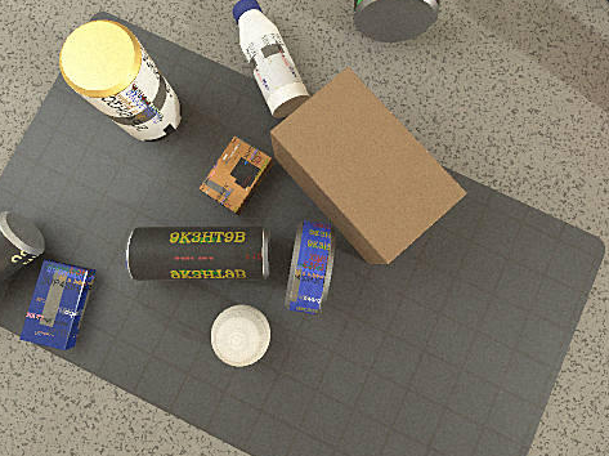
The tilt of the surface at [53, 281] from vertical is 90°.
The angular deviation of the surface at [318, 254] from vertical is 74°.
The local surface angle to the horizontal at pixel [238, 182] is 0°.
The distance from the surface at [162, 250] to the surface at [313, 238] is 5.5 in.
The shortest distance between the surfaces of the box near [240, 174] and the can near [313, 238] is 2.4 in.
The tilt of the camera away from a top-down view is 5°.
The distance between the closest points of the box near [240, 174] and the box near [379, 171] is 0.2 in.
